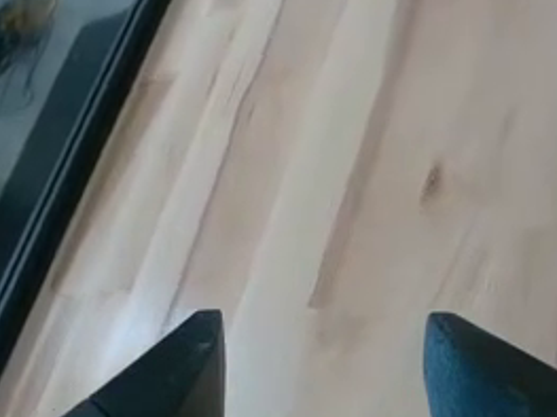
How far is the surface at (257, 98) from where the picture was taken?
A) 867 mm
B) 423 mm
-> B
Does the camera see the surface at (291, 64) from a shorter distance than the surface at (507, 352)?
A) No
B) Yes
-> A
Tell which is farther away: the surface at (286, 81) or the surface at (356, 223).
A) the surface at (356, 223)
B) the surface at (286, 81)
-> B
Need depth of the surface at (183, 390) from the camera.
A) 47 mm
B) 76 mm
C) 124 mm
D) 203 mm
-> B
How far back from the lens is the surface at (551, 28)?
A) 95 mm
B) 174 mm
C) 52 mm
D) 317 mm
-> D
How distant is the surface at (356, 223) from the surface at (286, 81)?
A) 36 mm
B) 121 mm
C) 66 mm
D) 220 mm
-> B
